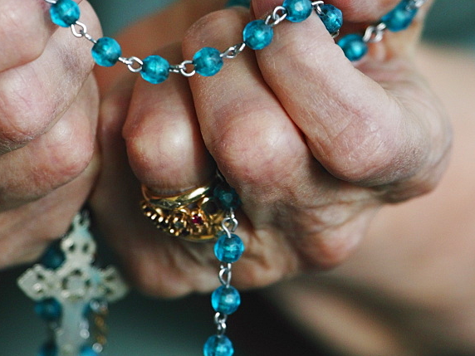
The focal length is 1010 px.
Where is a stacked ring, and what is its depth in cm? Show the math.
Position in the image: (189, 210)
Opposite edges: (144, 213), (234, 205)
Size in the image = √((234 - 144)² + (213 - 205)²) = 90 px
Real size ≈ 2.0 cm
Depth = focal length × real size / size in the image = 1010 × 2.0 / 90 = 22.4 cm
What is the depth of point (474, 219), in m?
0.313
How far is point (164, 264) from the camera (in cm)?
25.2
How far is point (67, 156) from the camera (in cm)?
21.6
